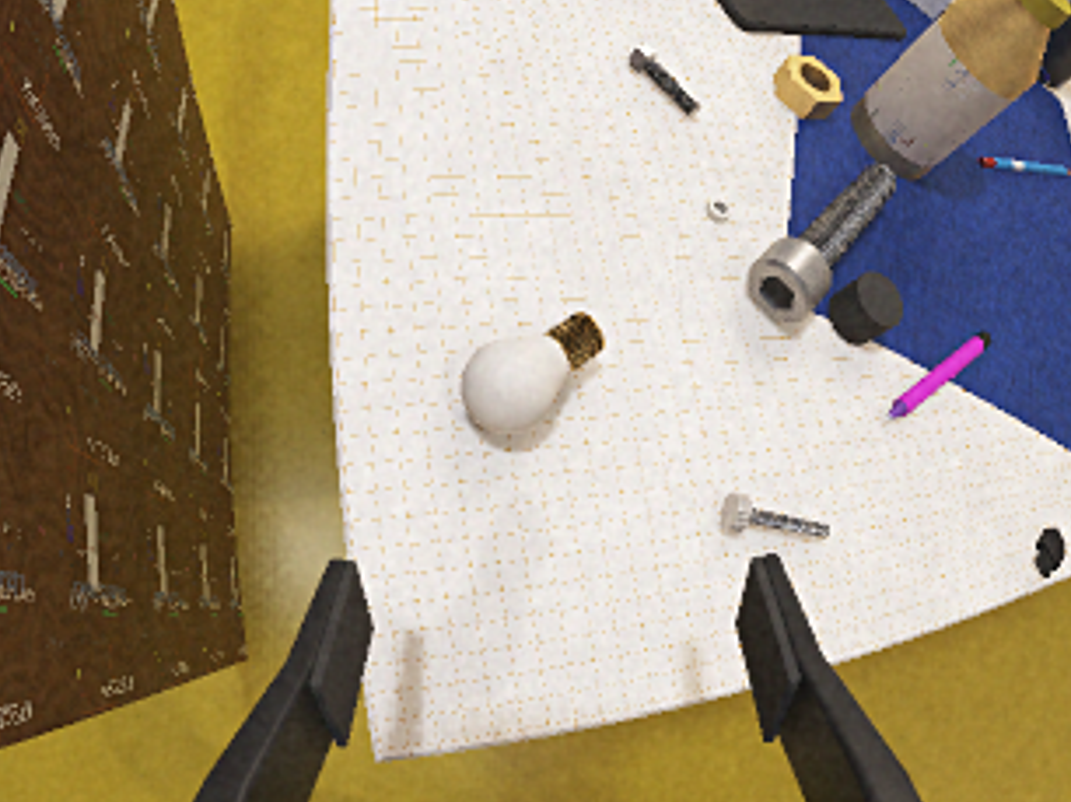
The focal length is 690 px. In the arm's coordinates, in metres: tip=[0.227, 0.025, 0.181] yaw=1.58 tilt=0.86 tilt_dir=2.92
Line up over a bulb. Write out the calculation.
Bulb: pixel (526, 372)
Spot straight below the gripper: (488, 602)
Error right in the image ≈ 0.007 m
Error up in the image ≈ 0.069 m
Image right, in the arm's axes = (cos(yaw), sin(yaw)) = (cos(1.58), sin(1.58)) = (-0.009, 1.000)
Image up, in the arm's axes = (-sin(yaw), cos(yaw)) = (-1.000, -0.009)
Move = error right · image right + error up · image up = 0.007 · (-0.009, 1.000) + 0.069 · (-1.000, -0.009) = (-0.069, 0.006) m
Goal = tip + move = (0.227, 0.025) + (-0.069, 0.006) = (0.158, 0.031) m
Distance to move = √((-0.069)² + 0.006²) = 0.069 m
Lined up before the move (within 0.02 m)? 0.069 ≥ 0.02, so no
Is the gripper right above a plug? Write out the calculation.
Plug: pixel (1048, 551)
Spot straight below the gripper: (488, 602)
Error right in the image ≈ 0.285 m
Error up in the image ≈ 0.008 m
Image right, in the arm's axes = (cos(yaw), sin(yaw)) = (cos(1.58), sin(1.58)) = (-0.009, 1.000)
Image up, in the arm's axes = (-sin(yaw), cos(yaw)) = (-1.000, -0.009)
Move = error right · image right + error up · image up = 0.285 · (-0.009, 1.000) + 0.008 · (-1.000, -0.009) = (-0.011, 0.285) m
Goal = tip + move = (0.227, 0.025) + (-0.011, 0.285) = (0.216, 0.310) m
Distance to move = √((-0.011)² + 0.285²) = 0.285 m
Lined up (within 0.02 m)? 0.285 ≥ 0.02, so no
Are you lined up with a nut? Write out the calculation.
Nut: pixel (799, 96)
Spot straight below the gripper: (488, 602)
Error right in the image ≈ 0.155 m
Error up in the image ≈ 0.243 m
Image right, in the arm's axes = (cos(yaw), sin(yaw)) = (cos(1.58), sin(1.58)) = (-0.009, 1.000)
Image up, in the arm's axes = (-sin(yaw), cos(yaw)) = (-1.000, -0.009)
Move = error right · image right + error up · image up = 0.155 · (-0.009, 1.000) + 0.243 · (-1.000, -0.009) = (-0.244, 0.153) m
Goal = tip + move = (0.227, 0.025) + (-0.244, 0.153) = (-0.017, 0.178) m
Distance to move = √((-0.244)² + 0.153²) = 0.288 m
Lined up (within 0.02 m)? 0.288 ≥ 0.02, so no
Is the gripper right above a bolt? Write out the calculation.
Bolt: pixel (743, 513)
Spot straight below the gripper: (488, 602)
Error right in the image ≈ 0.089 m
Error up in the image ≈ 0.029 m
Image right, in the arm's axes = (cos(yaw), sin(yaw)) = (cos(1.58), sin(1.58)) = (-0.009, 1.000)
Image up, in the arm's axes = (-sin(yaw), cos(yaw)) = (-1.000, -0.009)
Move = error right · image right + error up · image up = 0.089 · (-0.009, 1.000) + 0.029 · (-1.000, -0.009) = (-0.030, 0.089) m
Goal = tip + move = (0.227, 0.025) + (-0.030, 0.089) = (0.197, 0.114) m
Distance to move = √((-0.030)² + 0.089²) = 0.094 m
Lined up (within 0.02 m)? 0.094 ≥ 0.02, so no
